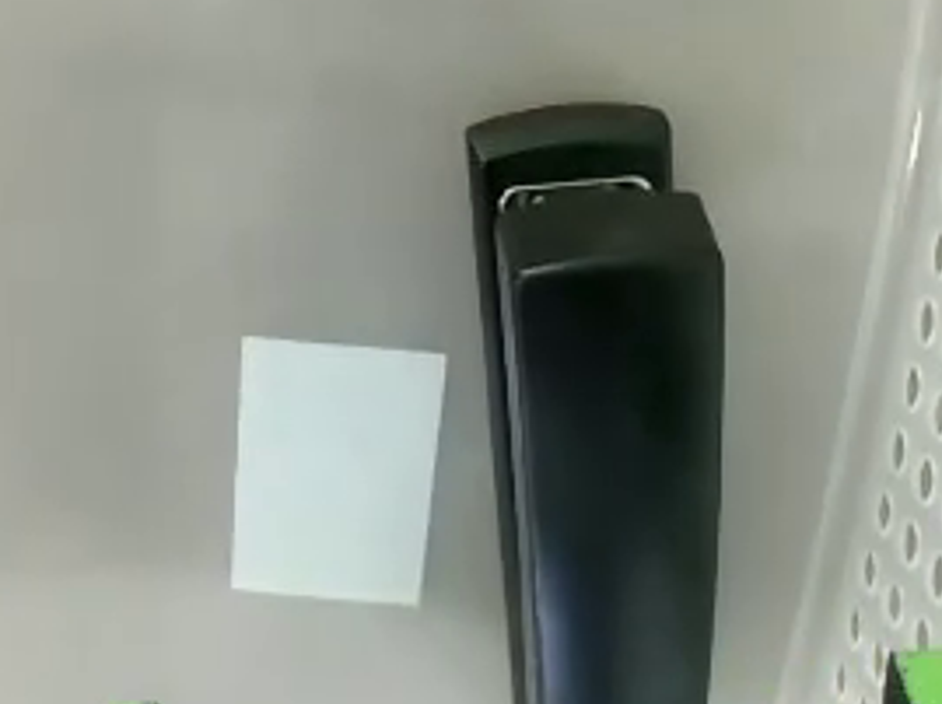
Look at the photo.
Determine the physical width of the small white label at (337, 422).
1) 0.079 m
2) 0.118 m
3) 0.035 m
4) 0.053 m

3

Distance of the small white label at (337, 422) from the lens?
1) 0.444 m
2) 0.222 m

2

